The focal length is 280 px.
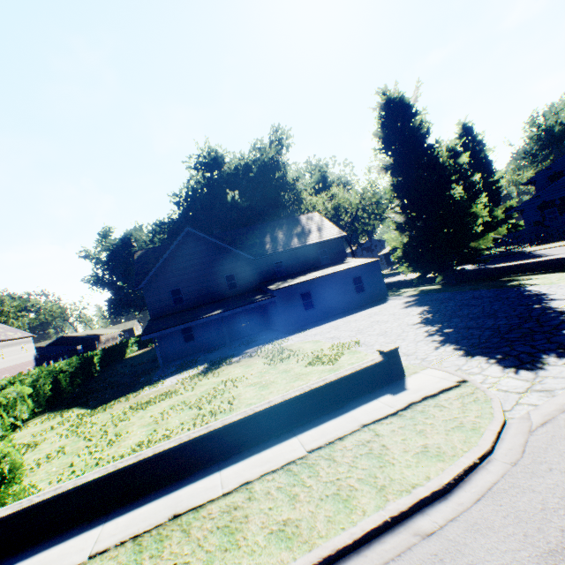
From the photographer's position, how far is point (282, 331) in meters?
22.9

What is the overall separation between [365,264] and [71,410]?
23283mm

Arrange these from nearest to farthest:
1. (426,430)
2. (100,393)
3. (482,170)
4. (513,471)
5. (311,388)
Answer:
1. (513,471)
2. (426,430)
3. (311,388)
4. (100,393)
5. (482,170)

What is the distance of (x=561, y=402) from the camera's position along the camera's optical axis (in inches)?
204

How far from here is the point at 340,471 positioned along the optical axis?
492 cm

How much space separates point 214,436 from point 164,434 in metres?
3.44

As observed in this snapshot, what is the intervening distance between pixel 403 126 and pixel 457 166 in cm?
2003

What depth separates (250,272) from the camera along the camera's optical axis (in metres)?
27.4

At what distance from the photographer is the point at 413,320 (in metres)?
14.2

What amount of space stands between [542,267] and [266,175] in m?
34.5

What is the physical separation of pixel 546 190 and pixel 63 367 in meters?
50.6

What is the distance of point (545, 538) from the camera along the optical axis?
3.13m

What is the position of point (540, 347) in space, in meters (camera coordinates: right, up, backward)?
(6.76, -1.70, -7.39)

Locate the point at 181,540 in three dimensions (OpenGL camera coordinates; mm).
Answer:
(-1584, -4045, -4426)

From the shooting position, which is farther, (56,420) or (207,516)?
(56,420)

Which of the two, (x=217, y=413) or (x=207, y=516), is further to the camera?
(x=217, y=413)

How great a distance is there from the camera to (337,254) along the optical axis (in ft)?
98.7

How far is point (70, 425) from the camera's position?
43.1ft

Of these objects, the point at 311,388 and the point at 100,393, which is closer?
the point at 311,388

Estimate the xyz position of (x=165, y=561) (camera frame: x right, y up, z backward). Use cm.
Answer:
(-171, -408, -414)

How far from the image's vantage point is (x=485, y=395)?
5.93m

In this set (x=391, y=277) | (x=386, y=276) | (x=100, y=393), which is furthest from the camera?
(x=386, y=276)

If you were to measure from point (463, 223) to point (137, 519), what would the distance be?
921 inches
